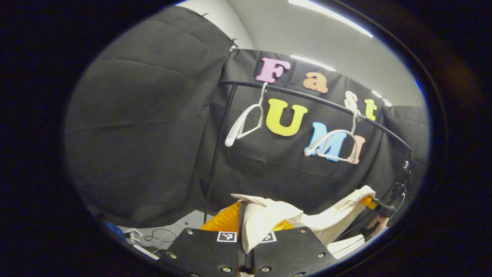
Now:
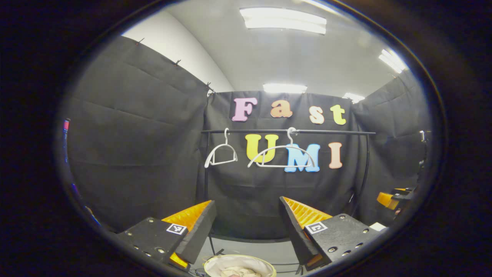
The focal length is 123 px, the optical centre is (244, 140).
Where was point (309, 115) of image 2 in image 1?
[344, 99]
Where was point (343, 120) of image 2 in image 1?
[373, 117]
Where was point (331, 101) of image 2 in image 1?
[367, 93]
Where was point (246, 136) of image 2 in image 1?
[270, 100]
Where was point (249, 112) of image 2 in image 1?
[278, 75]
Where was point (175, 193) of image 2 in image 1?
[171, 158]
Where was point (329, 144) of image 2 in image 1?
[355, 137]
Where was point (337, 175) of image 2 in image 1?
[350, 171]
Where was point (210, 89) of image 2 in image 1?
[234, 45]
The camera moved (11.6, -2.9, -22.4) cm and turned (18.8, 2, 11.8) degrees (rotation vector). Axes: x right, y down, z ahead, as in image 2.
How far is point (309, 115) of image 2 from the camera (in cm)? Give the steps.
In image 1: (344, 99)
Lens distortion: too large to triangulate
Depth: about 117.7 cm
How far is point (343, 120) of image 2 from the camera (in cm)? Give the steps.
In image 1: (373, 117)
Lens distortion: too large to triangulate
Depth: about 103.9 cm
